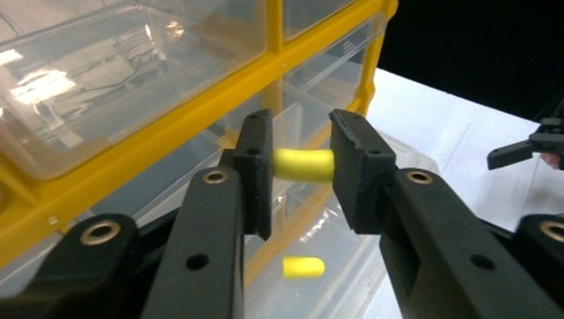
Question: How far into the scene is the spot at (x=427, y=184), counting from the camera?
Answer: 75 millimeters.

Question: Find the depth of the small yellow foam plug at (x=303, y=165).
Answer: 100 millimeters.

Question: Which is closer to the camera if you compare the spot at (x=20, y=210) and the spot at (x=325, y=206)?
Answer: The spot at (x=20, y=210).

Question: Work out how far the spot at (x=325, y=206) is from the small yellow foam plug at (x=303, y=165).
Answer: 246 millimeters.

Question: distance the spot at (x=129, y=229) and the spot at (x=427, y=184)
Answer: 73 millimeters.

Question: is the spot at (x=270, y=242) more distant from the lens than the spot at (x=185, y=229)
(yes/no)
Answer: Yes.

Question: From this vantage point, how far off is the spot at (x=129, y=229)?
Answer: 63 millimeters.

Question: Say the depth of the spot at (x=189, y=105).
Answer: 133 millimeters.

